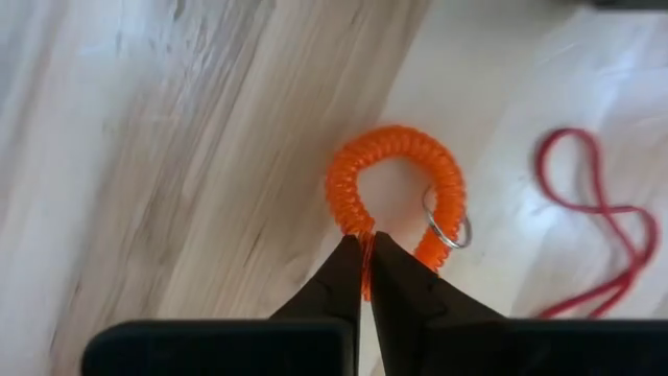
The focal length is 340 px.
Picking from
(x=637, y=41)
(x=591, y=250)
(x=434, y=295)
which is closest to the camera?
(x=434, y=295)

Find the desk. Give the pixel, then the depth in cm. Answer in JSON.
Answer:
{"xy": [158, 157], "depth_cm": 10.2}

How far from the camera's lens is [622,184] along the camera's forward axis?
0.477 ft

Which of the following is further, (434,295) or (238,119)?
(238,119)

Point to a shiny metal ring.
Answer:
(448, 229)

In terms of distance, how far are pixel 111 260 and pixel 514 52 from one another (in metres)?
0.152

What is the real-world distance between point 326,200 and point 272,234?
0.022 m

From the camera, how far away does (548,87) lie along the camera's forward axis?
4.93 inches

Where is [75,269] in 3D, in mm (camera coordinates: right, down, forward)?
(-81, 25, 104)

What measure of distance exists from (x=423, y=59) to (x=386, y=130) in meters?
0.027

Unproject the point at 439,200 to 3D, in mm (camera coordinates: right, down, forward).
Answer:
(36, 3, 118)

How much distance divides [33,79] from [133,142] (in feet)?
0.092

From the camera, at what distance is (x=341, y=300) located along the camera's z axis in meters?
0.064

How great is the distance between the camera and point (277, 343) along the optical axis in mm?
35

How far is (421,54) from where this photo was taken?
11.2cm

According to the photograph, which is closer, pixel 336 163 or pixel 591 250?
pixel 336 163

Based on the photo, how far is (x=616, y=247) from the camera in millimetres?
154

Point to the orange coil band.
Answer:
(391,182)

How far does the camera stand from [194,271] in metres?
0.113

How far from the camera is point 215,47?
3.85 inches
